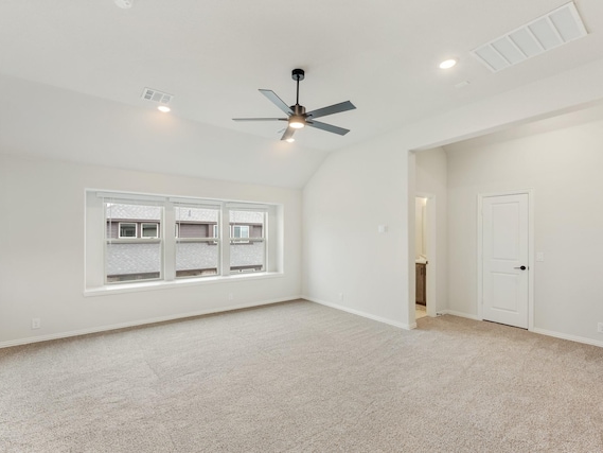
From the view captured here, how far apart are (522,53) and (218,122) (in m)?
3.68

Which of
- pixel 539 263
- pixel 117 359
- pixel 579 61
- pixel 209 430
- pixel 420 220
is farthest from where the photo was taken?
pixel 420 220

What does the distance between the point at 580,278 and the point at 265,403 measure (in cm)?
440

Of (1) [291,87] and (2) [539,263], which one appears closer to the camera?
(1) [291,87]

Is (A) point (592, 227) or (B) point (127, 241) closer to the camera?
(A) point (592, 227)

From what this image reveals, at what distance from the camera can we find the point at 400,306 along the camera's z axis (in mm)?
4681

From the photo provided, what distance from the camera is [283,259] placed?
21.5 feet

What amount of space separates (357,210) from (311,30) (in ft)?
11.3

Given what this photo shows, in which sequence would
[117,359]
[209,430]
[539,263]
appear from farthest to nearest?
1. [539,263]
2. [117,359]
3. [209,430]

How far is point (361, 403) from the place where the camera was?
103 inches

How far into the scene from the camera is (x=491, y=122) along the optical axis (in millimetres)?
3590

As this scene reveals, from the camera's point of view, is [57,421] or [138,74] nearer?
[57,421]

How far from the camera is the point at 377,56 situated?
278 cm

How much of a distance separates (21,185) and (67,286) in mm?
1473

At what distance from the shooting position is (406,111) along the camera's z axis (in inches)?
160

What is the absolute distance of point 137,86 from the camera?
133 inches

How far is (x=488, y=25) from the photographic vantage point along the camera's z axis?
7.78 ft

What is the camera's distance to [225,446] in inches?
83.7

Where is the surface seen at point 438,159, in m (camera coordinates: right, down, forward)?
(2.50, -1.22, 5.45)

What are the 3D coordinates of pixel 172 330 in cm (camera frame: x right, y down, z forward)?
(-194, 156, 458)

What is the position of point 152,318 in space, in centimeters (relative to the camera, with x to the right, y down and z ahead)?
(-243, 150, 497)

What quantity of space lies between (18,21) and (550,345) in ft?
21.1

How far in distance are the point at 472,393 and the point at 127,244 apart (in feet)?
16.9
